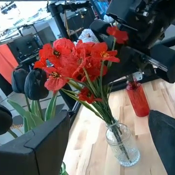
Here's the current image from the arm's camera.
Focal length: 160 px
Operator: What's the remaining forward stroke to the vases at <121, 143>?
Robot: It's 19.3 cm.
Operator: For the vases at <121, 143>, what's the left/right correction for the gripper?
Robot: Should be 4.6 cm right.
